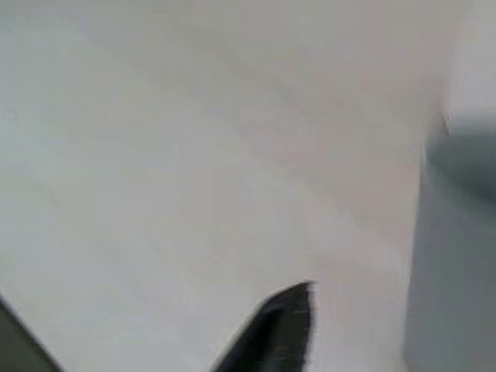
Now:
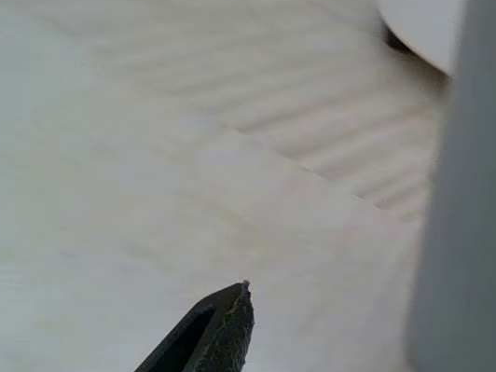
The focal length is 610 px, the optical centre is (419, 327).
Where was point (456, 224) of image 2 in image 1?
[426, 281]
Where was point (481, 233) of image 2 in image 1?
[437, 288]
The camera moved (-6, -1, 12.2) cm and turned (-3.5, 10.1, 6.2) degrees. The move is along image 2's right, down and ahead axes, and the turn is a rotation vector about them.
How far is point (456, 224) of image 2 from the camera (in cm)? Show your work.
Same point in image 1: (426, 281)
Lens distortion: small
Without the rotation = (426, 281) rotated by (3.5, -10.1, -6.2) degrees = (310, 248)
Parallax in x = 310 - 456 = -146 px
Pixels from centre = 310 - 419 = -109 px
Depth = (focal length * move right - pixels from centre * move ahead) / parallax = (610 * (-6) - (-109) * 12.2) / (-146) = (-3660 - (-1329.8)) / (-146) = -2330.2 / (-146) = 16.0 cm
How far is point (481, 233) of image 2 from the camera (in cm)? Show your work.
Same point in image 1: (437, 288)
Lens distortion: small
Without the rotation = (437, 288) rotated by (3.5, -10.1, -6.2) degrees = (322, 254)
Parallax in x = 322 - 481 = -159 px
Pixels from centre = 322 - 419 = -97 px
Depth = (focal length * move right - pixels from centre * move ahead) / parallax = (610 * (-6) - (-97) * 12.2) / (-159) = (-3660 - (-1183.4)) / (-159) = -2476.6 / (-159) = 15.6 cm
